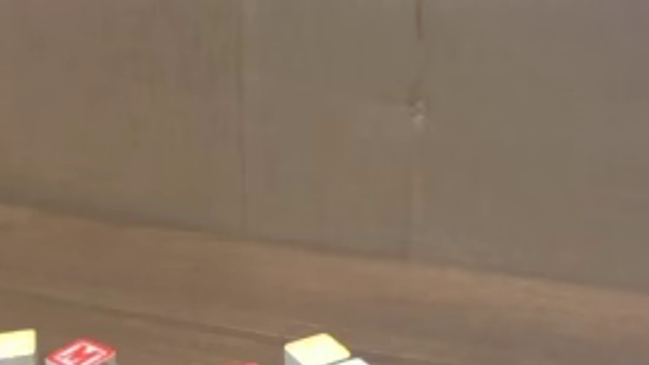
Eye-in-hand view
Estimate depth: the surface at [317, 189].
Depth: 67.1 cm.

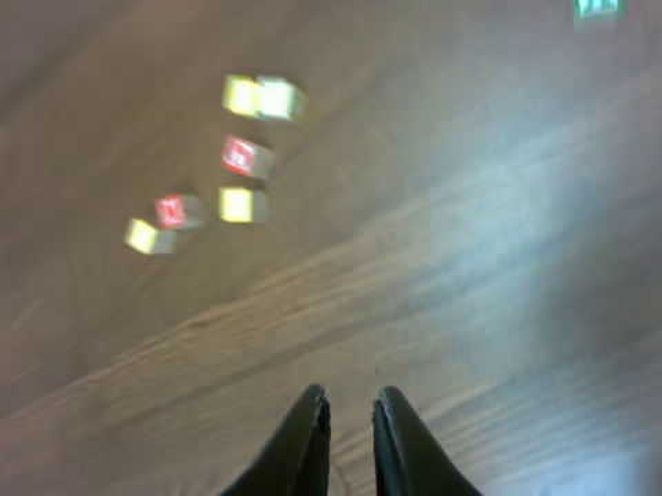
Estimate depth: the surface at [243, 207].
Depth: 42.1 cm.

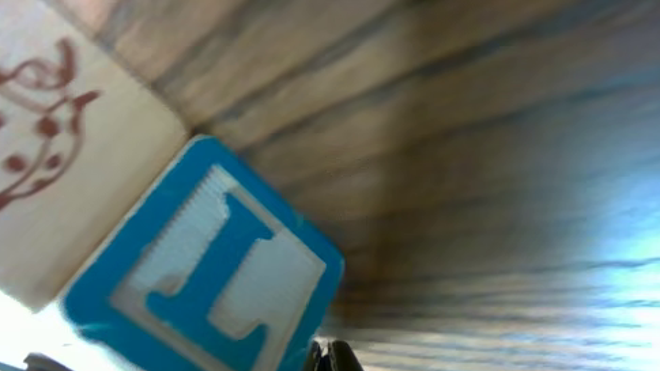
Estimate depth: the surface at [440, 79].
Depth: 4.5 cm.

